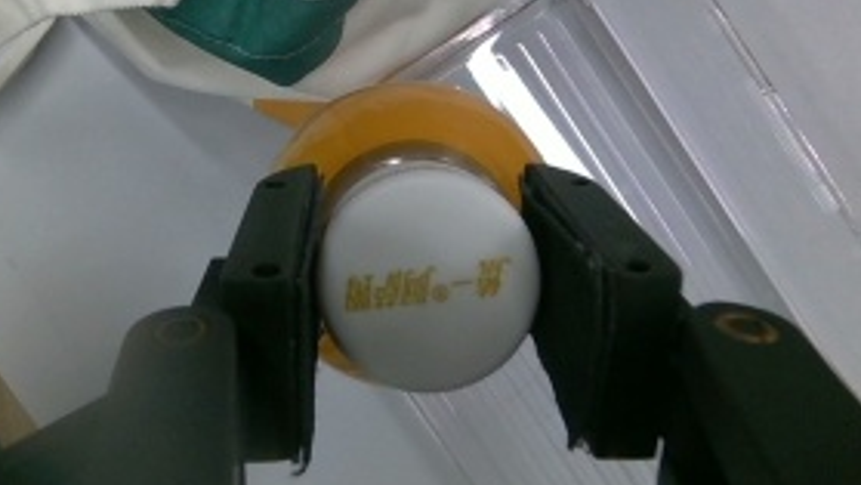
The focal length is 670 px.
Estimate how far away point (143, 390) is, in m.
0.061
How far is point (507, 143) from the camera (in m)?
0.113
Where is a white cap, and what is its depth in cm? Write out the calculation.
Pixel: (427, 276)
Endpoints: (428, 162), (428, 390)
Size in the image = 390 − 162 = 228 px
True size ≈ 3.0 cm
Depth = focal length × true size / size in the image = 670 × 3.0 / 228 = 8.8 cm
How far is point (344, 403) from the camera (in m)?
0.304
